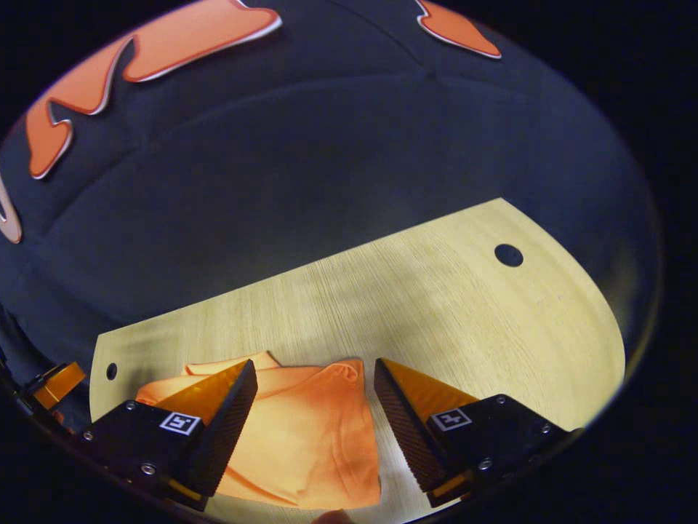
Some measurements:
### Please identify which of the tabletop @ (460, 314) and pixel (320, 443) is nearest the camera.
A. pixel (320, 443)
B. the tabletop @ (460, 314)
A.

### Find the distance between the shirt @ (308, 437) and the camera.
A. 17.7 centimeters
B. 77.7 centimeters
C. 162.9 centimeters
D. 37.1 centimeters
A.

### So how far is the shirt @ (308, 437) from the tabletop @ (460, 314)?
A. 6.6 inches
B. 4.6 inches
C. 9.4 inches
C.

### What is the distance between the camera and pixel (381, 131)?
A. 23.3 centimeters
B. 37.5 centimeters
A.

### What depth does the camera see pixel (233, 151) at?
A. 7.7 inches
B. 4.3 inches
A.

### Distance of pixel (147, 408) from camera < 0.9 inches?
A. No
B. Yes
A.

